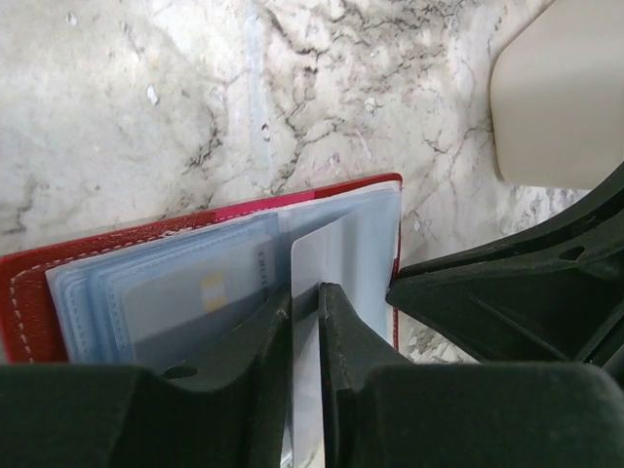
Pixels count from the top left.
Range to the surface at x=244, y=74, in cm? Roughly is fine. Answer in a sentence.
The surface at x=244, y=74 has a depth from the camera of 14 cm.
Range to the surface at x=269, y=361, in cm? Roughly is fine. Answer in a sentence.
The surface at x=269, y=361 has a depth from the camera of 9 cm.
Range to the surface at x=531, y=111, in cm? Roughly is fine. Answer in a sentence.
The surface at x=531, y=111 has a depth from the camera of 25 cm.
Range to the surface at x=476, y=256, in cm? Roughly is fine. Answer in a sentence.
The surface at x=476, y=256 has a depth from the camera of 19 cm.
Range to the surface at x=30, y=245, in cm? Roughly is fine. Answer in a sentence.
The surface at x=30, y=245 has a depth from the camera of 10 cm.
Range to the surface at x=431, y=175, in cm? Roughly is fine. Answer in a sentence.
The surface at x=431, y=175 has a depth from the camera of 23 cm.
